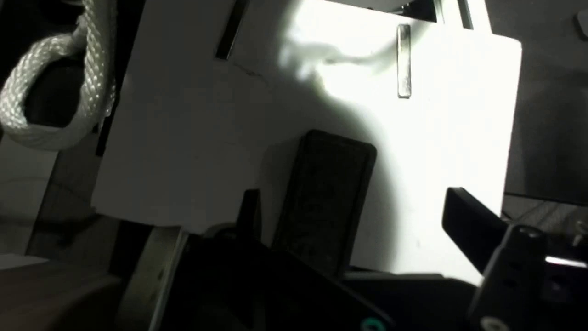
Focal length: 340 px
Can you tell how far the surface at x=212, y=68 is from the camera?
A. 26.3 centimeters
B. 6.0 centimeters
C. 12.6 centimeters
A.
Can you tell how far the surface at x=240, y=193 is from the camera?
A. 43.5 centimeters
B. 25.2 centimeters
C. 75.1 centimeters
B.
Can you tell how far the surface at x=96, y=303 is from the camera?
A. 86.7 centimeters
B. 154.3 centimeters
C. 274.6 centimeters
A.
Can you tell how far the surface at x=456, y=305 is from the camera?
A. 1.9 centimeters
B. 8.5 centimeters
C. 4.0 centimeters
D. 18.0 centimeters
B.
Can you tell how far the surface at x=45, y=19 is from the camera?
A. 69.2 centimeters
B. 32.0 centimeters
B.
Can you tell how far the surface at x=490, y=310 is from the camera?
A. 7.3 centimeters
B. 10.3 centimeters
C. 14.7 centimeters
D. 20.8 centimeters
A.
